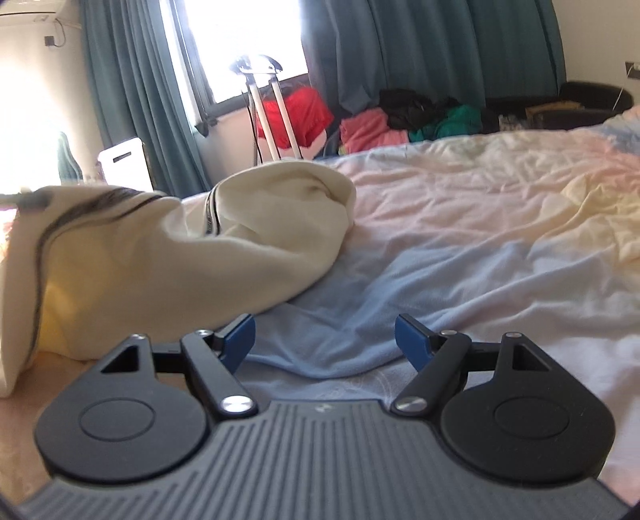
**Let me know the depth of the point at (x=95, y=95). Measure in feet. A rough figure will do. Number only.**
5

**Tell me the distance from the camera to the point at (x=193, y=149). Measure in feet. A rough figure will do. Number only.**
6

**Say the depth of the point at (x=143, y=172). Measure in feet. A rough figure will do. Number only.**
4

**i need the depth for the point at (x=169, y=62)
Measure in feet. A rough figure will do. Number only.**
5

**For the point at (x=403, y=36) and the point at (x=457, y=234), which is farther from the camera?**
point at (x=403, y=36)

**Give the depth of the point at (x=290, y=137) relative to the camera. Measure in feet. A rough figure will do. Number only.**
4

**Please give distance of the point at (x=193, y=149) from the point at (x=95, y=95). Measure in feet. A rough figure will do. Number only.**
3

